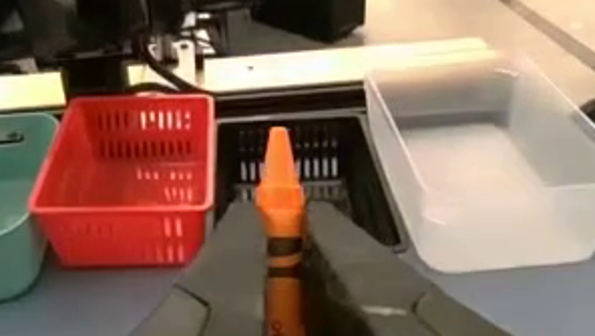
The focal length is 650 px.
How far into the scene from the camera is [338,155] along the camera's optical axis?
1.635 feet

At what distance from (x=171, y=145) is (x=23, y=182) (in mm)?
122

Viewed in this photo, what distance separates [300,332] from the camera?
0.10m

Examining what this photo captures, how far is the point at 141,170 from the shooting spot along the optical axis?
1.699ft

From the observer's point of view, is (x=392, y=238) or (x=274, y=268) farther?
(x=392, y=238)

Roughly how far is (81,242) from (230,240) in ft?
1.11

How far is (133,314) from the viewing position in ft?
1.29

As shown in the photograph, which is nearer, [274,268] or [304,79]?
[274,268]

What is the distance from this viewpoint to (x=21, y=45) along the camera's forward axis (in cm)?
23.5

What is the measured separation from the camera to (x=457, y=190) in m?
0.50

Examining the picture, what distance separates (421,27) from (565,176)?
2.66 m

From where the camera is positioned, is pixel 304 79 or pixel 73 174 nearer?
pixel 73 174

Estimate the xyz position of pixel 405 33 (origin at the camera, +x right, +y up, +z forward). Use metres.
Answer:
(0.472, 0.607, 2.991)

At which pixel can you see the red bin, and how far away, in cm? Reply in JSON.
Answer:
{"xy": [129, 180], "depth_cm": 50.8}

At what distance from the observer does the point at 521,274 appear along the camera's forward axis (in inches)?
16.80

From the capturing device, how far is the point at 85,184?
1.598 ft

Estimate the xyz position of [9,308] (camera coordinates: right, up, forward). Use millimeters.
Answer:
(-181, -88, 395)

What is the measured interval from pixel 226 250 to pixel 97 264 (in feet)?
1.18
